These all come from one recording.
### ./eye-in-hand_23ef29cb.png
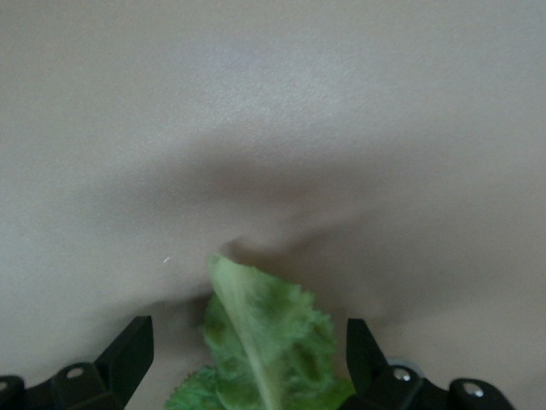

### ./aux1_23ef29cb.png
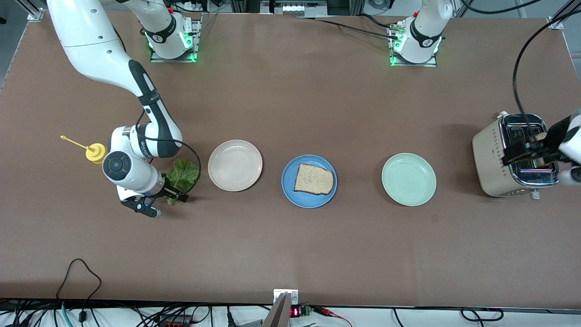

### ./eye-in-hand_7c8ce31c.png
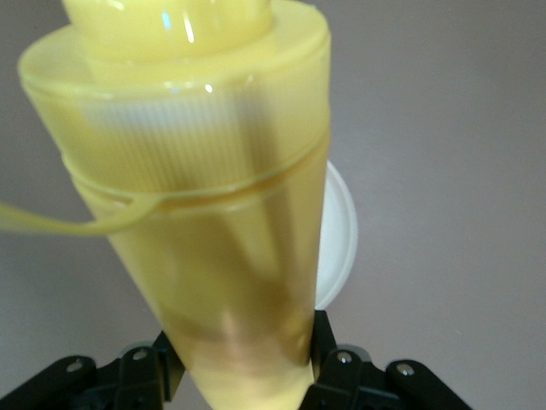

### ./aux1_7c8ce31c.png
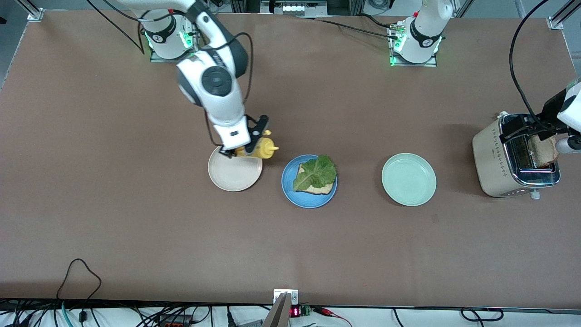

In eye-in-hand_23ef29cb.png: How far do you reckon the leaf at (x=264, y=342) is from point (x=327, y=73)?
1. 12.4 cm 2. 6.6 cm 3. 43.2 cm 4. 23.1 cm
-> 1.
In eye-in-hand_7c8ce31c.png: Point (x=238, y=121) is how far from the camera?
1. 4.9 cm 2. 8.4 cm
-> 2.
